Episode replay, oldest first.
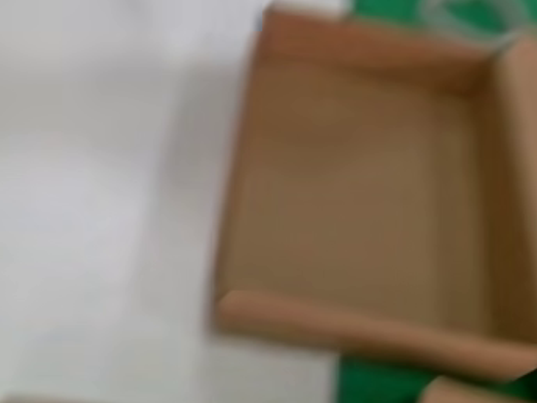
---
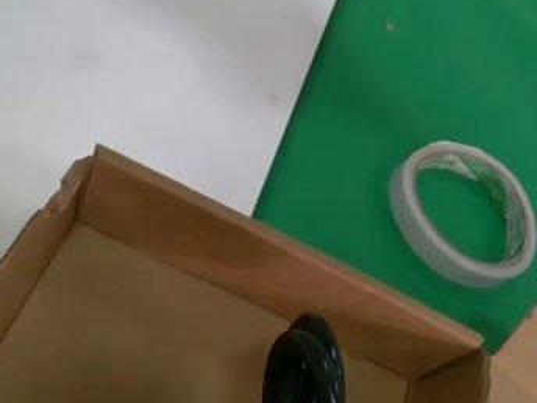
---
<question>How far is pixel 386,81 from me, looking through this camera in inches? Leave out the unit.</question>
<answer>15.6</answer>
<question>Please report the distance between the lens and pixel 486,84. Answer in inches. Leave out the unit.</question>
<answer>17.3</answer>
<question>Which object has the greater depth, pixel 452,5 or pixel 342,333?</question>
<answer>pixel 452,5</answer>
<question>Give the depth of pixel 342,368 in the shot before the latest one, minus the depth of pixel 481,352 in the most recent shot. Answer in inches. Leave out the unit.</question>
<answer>4.0</answer>
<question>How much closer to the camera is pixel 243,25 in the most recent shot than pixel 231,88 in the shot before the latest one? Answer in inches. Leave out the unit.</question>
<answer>3.8</answer>
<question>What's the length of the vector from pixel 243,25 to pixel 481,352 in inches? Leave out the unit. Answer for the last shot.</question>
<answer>9.0</answer>
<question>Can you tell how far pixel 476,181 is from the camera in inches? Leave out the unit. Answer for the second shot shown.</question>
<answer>15.2</answer>
